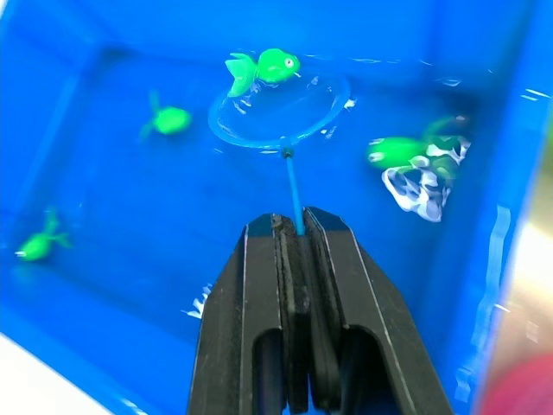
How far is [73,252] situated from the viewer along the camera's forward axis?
0.754 feet

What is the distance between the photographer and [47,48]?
23.6cm

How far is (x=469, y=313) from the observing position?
8.8 centimetres

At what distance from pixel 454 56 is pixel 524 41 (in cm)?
4.5

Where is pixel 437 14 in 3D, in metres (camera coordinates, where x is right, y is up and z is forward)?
(0.065, 0.078, 0.138)

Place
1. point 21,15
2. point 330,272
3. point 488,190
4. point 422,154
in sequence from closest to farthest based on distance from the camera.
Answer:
1. point 330,272
2. point 488,190
3. point 422,154
4. point 21,15

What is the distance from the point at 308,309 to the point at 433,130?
0.446ft

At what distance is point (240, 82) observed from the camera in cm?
19.3

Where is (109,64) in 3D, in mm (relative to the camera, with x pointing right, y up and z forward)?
(-133, 111, 265)

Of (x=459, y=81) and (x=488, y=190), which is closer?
(x=488, y=190)

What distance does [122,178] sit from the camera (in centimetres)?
23.1

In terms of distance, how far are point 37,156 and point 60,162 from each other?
0.56 inches

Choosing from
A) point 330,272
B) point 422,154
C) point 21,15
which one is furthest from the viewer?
point 21,15

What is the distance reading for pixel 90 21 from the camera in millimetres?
244

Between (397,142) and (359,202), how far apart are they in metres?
0.034

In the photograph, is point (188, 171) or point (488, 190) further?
point (188, 171)

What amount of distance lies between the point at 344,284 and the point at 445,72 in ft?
0.476

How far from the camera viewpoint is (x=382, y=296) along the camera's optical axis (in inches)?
2.41

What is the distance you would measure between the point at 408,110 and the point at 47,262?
0.253 metres

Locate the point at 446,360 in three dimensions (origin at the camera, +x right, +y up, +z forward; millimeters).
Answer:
(43, -40, 87)

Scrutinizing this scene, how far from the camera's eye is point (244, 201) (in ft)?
0.613

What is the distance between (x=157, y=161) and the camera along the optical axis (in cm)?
22.1
